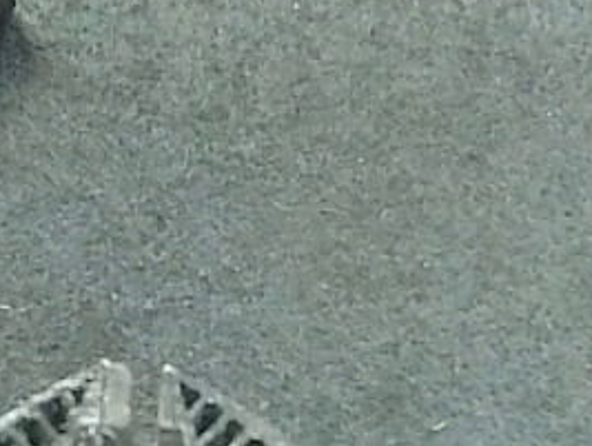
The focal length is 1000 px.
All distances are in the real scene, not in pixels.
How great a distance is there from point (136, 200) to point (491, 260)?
2.24 inches

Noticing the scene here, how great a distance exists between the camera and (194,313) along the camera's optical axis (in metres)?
0.160

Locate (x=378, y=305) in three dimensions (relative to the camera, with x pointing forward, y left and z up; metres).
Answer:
(0.161, -0.013, -0.013)

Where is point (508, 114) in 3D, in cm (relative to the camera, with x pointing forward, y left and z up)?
(17.0, -3.4, 1.7)

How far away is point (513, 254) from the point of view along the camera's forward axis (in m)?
0.164

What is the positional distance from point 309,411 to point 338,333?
1.3cm

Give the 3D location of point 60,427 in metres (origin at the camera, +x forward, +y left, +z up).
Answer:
(0.116, 0.027, -0.024)

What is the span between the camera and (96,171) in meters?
0.166

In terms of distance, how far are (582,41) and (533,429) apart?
0.063 meters

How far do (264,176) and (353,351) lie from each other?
32 millimetres

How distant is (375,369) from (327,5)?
0.062 m

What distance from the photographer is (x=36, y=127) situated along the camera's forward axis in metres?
0.168

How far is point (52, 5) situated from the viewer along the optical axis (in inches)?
6.83

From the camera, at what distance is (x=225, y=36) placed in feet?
0.566

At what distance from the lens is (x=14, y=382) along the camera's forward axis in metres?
0.156

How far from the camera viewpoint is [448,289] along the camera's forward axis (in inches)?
6.38

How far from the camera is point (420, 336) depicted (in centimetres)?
16.0

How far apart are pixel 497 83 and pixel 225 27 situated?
0.150 feet
